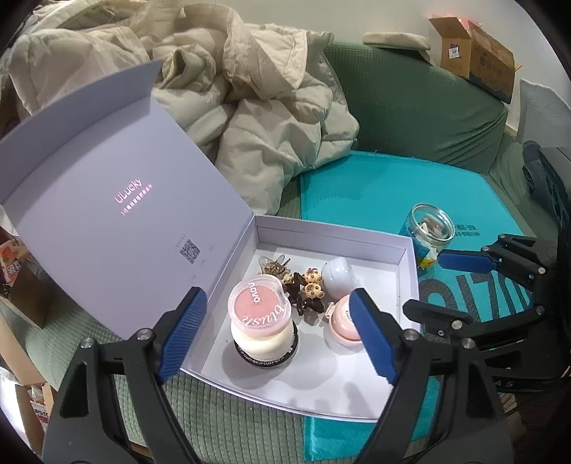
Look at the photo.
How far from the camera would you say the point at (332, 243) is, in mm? 292 mm.
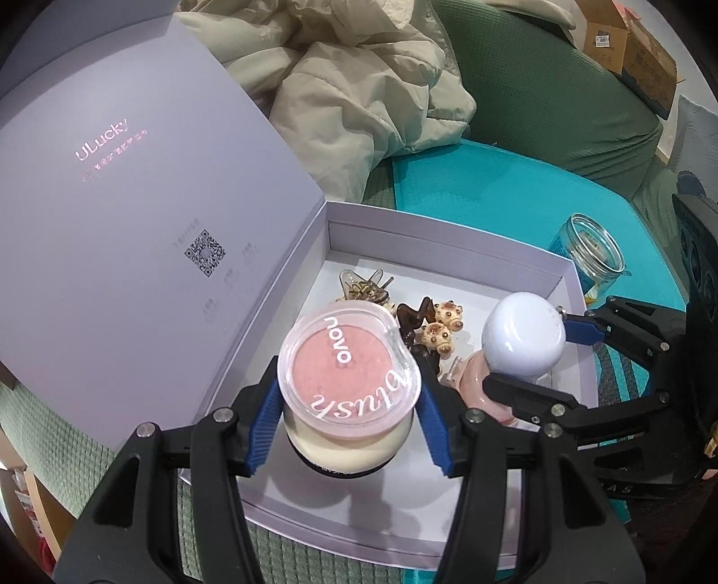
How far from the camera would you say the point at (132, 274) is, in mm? 94 mm.
